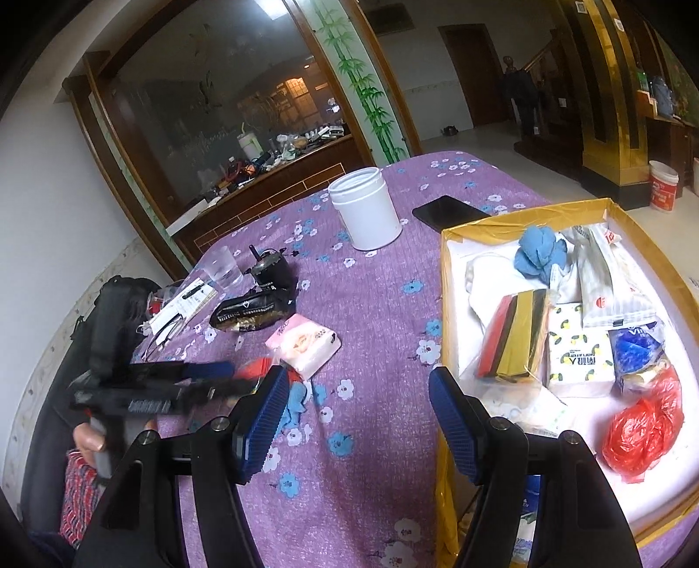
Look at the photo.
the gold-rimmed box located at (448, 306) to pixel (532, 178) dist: 244.9 cm.
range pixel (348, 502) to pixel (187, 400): 14.1 cm.
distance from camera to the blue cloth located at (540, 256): 20.4 cm.
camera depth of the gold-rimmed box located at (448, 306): 22.0 cm.
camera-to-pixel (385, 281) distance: 33.5 cm.
